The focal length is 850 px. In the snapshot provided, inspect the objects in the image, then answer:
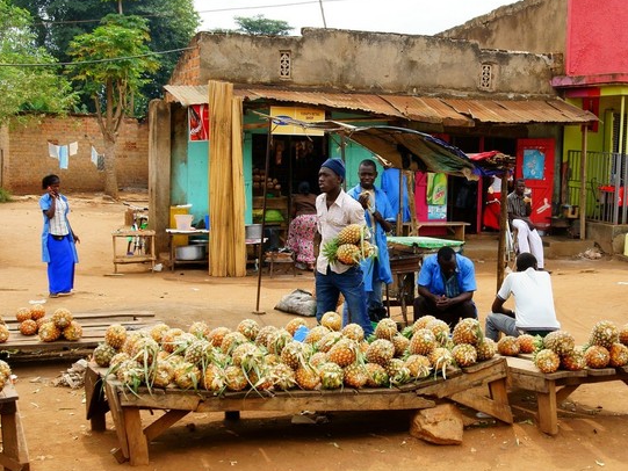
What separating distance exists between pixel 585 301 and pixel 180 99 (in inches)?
280

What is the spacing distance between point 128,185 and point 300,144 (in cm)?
1449

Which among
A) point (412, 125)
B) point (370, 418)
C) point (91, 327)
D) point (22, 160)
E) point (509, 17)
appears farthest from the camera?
point (22, 160)

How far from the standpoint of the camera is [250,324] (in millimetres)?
6219

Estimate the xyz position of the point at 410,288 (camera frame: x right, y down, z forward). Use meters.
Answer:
(1.09, 0.60, 9.51)

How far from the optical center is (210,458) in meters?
5.49

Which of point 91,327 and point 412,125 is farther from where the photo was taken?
point 412,125

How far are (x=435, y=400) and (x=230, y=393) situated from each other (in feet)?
4.75

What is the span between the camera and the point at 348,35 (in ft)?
52.9

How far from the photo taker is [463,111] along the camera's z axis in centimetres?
1581

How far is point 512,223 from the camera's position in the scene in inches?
463

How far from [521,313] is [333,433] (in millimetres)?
1954

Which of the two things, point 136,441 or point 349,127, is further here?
point 349,127

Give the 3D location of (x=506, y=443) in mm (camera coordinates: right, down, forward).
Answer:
(1339, 1450, 5781)

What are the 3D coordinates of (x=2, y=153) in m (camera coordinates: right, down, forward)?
(-9.91, -2.61, 27.83)

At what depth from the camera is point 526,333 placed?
6.86 metres

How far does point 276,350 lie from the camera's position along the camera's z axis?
5799 mm

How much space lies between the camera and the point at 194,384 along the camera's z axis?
5.29 metres

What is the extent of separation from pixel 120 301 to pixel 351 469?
6.38 m

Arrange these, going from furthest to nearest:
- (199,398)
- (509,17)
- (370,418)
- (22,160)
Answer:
(22,160) → (509,17) → (370,418) → (199,398)

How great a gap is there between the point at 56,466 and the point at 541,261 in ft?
29.1

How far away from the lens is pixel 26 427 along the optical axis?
6.13 metres

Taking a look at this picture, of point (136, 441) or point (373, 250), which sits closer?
point (136, 441)
